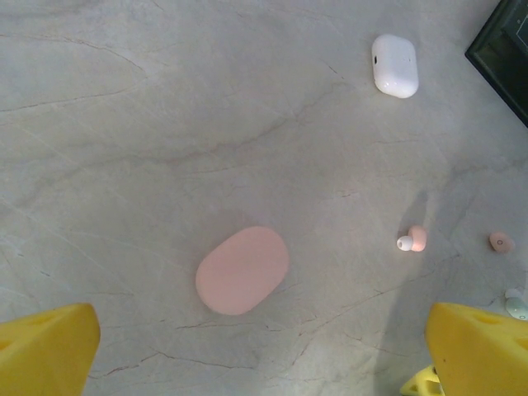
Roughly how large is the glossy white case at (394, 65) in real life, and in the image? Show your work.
Physical size ≈ 5.8 cm
Edges: (392, 35), (397, 96)
Size in pixels = √((397 - 392)² + (96 - 35)²) = 61 px
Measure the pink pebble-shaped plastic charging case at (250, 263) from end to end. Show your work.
Physical size ≈ 5.9 cm
Edges: (205, 302), (281, 238)
Size in pixels = √((281 - 205)² + (302 - 238)²) = 99 px
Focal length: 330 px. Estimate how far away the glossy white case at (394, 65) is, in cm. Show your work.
Distance from the camera = focal length · physical size / size in pixels = 330 · 5.8 / 61 = 31.4 cm
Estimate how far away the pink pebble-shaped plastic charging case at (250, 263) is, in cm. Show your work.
Distance from the camera = focal length · physical size / size in pixels = 330 · 5.9 / 99 = 19.7 cm
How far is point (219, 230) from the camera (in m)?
0.21
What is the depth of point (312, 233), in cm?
24.0
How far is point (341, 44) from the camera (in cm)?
29.8
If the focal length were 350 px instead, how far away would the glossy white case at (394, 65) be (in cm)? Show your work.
Distance from the camera = focal length · physical size / size in pixels = 350 · 5.8 / 61 = 33.3 cm
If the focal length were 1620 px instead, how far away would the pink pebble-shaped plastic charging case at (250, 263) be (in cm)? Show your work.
Distance from the camera = focal length · physical size / size in pixels = 1620 · 5.9 / 99 = 96.5 cm
